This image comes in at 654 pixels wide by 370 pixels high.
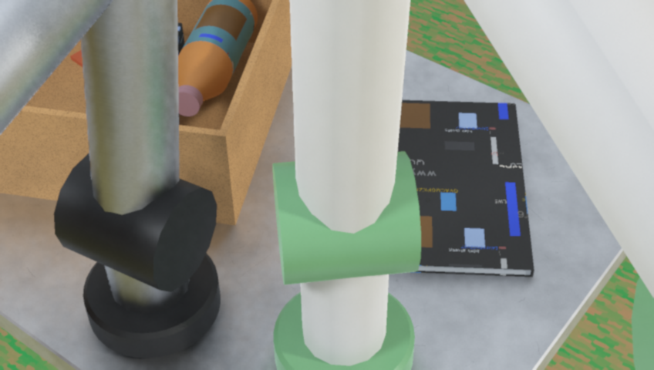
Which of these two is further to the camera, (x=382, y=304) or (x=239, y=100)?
(x=239, y=100)

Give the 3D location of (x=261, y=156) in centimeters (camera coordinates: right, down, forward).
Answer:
(-7.1, -3.1, 108.2)

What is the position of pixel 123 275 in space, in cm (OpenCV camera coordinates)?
(-17.3, 7.7, 85.7)

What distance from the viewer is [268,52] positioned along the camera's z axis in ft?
3.47

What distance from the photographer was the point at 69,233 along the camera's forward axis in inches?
32.86

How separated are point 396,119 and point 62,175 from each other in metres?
0.47

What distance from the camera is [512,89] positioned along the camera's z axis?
2.53m

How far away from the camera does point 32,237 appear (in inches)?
39.45

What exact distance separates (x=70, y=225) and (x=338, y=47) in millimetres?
344

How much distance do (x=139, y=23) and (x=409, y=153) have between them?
42.5cm

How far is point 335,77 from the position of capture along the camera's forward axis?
60.7 centimetres

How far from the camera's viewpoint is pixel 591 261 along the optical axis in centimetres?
97.2

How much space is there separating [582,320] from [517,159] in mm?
1055

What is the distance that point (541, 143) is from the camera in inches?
42.96

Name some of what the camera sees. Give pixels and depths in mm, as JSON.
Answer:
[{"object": "book", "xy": [468, 186], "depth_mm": 1030}]

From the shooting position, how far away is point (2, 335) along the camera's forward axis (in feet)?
6.59

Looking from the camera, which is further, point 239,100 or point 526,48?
point 239,100

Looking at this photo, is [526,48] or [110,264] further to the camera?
[110,264]
